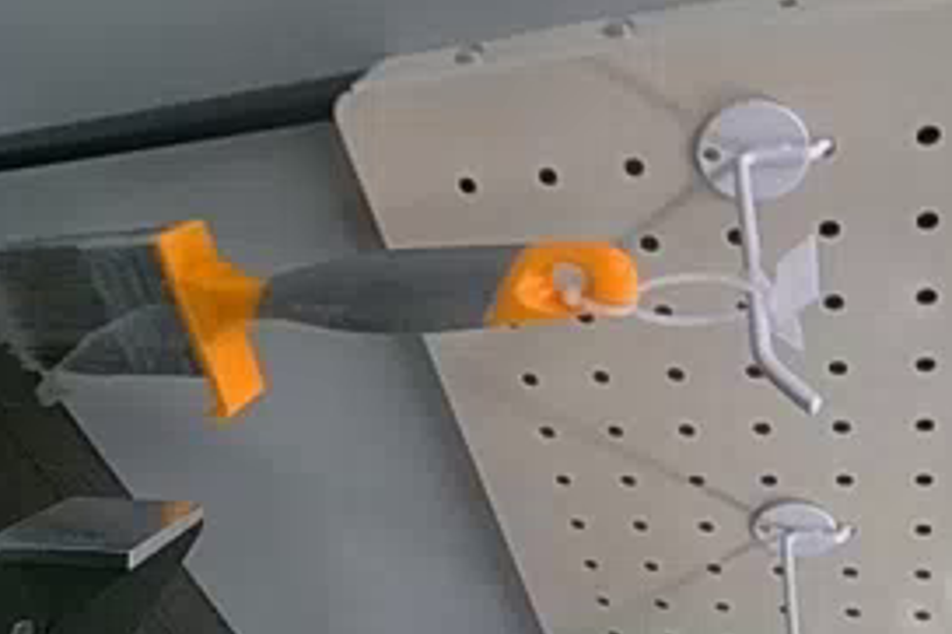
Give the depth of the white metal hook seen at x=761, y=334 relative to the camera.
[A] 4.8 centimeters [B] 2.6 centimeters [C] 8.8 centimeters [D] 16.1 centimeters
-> [D]
